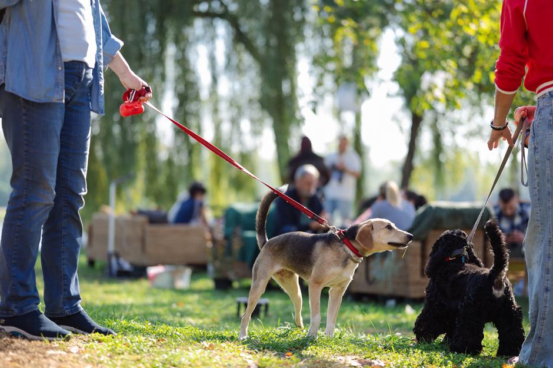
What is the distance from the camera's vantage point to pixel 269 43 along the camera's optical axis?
27.5 m

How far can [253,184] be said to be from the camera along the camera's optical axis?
105 feet

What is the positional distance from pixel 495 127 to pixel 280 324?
15.9 ft

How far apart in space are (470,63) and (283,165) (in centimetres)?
865

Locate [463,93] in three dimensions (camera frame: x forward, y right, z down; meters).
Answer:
(19.17, 2.75, -1.33)

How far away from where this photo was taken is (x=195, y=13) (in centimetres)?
2967

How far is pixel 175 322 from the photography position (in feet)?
38.0

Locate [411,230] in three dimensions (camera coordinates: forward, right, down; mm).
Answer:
(17092, 1766, 608)

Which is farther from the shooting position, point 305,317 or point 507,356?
point 305,317

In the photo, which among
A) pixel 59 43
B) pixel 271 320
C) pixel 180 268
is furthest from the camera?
pixel 180 268

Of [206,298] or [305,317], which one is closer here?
[305,317]

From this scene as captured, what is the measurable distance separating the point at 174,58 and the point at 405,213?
11.4m

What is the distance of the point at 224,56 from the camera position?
29.5 meters

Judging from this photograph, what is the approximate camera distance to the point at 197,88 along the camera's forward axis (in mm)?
29006

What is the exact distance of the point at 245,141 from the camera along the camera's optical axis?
30.1 metres

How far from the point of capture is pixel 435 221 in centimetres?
1691

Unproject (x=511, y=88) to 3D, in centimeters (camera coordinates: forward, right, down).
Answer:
(775, 139, -57)

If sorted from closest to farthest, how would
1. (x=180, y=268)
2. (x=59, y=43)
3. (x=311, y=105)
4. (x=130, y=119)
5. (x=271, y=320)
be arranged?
1. (x=59, y=43)
2. (x=271, y=320)
3. (x=311, y=105)
4. (x=180, y=268)
5. (x=130, y=119)

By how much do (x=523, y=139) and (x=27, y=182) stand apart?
3.03 metres

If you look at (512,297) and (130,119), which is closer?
(512,297)

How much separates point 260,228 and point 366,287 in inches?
333

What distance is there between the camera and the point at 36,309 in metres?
7.30

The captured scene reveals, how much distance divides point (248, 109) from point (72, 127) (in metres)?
22.1
